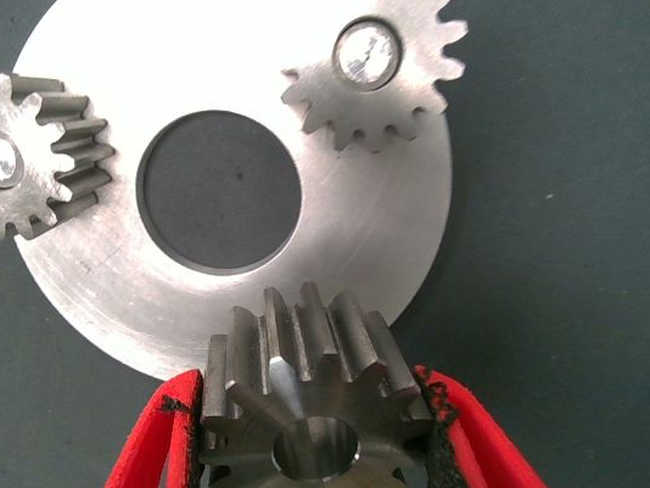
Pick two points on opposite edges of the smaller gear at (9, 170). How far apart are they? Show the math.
Physical size ≈ 4.2 cm
Endpoints: (2, 238), (20, 77)
Apparent size = √((20 - 2)² + (238 - 77)²) = 162 px
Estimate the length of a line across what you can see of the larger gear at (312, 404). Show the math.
Physical size ≈ 3.9 cm
Endpoints: (204, 401), (426, 408)
Apparent size = √((426 - 204)² + (408 - 401)²) = 222 px
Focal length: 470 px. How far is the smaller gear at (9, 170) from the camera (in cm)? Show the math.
Depth = focal length × physical size / apparent size = 470 × 4.2 / 162 = 12.2 cm
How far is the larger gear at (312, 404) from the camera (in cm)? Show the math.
Depth = focal length × physical size / apparent size = 470 × 3.9 / 222 = 8.3 cm
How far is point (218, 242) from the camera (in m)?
0.159
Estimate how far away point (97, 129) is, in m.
0.137
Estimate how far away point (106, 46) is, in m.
0.134
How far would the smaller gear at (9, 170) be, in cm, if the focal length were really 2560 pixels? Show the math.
Depth = focal length × physical size / apparent size = 2560 × 4.2 / 162 = 66.4 cm
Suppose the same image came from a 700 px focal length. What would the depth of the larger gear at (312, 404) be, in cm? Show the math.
Depth = focal length × physical size / apparent size = 700 × 3.9 / 222 = 12.3 cm
